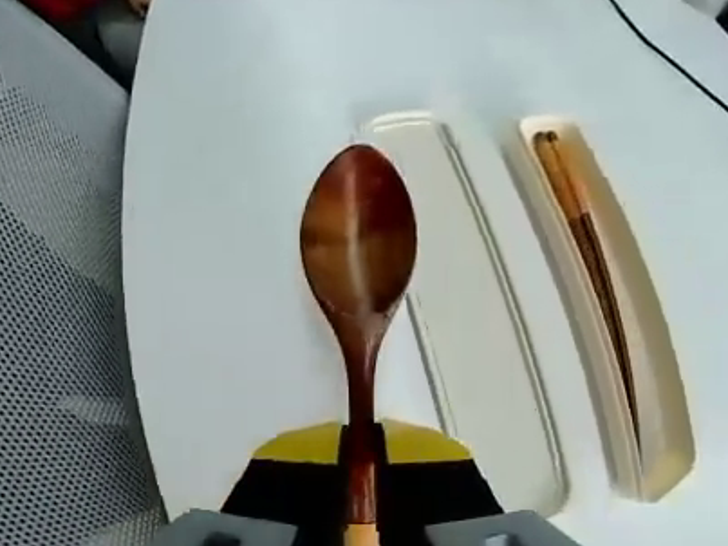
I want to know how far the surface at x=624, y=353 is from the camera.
17.5 cm

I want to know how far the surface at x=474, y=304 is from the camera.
18.8 cm

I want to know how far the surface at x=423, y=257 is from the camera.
19.4 cm

